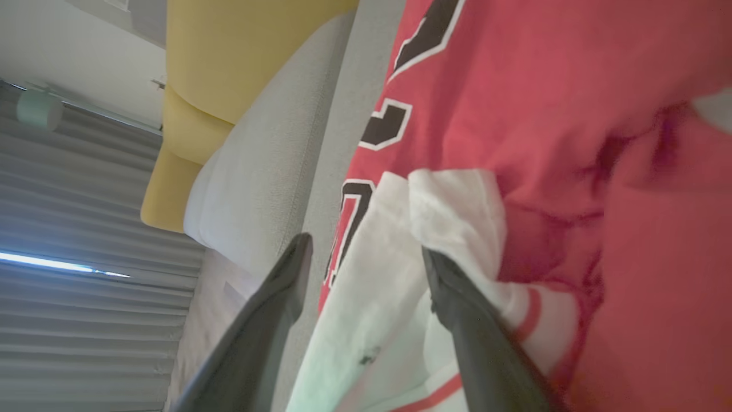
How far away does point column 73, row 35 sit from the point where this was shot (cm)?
137 cm
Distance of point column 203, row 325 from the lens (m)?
2.21 m
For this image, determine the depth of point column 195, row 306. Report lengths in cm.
271 cm
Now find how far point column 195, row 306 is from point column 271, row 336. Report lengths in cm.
323 cm
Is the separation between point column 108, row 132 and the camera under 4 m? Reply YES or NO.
YES
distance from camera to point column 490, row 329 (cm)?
7 cm
